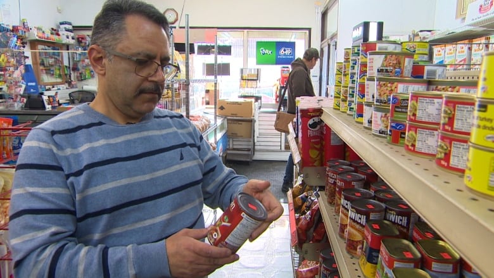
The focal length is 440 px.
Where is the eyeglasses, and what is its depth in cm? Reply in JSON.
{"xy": [147, 66], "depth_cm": 85.6}
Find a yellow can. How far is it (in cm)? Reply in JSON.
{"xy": [480, 170], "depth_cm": 51.7}
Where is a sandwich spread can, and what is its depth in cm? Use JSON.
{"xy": [360, 221], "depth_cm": 91.3}
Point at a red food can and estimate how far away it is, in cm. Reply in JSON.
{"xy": [237, 222], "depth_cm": 75.3}
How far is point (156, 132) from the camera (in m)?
0.92
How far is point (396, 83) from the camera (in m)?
0.78
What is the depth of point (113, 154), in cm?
83.0
